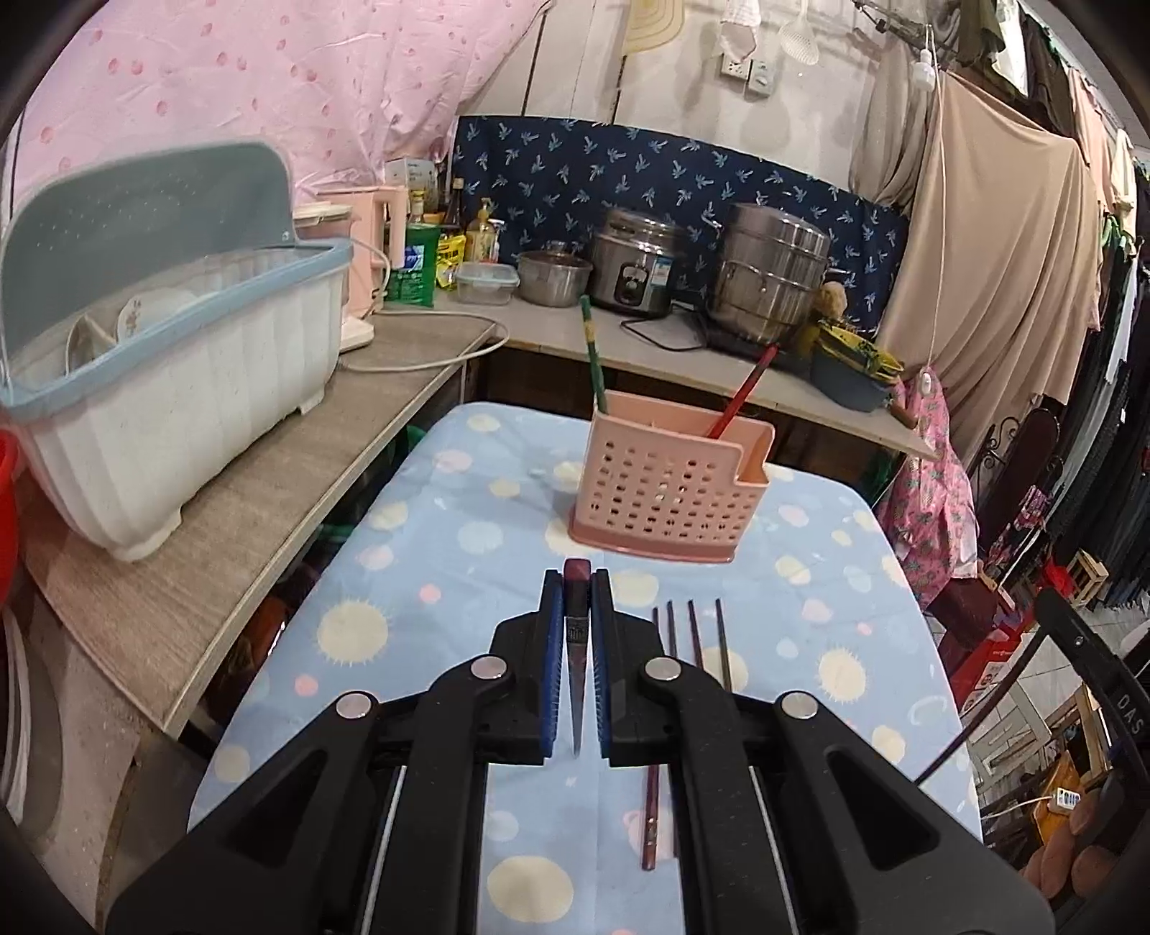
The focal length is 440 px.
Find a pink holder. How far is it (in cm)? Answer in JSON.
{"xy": [660, 491], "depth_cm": 40.9}
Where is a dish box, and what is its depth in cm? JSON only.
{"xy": [245, 319], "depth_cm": 27.2}
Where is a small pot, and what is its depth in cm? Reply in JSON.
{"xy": [553, 277], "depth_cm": 97.6}
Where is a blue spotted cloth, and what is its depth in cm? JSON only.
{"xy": [457, 544], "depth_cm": 41.9}
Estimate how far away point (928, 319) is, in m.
0.992
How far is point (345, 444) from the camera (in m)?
0.414
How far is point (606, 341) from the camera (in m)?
0.884
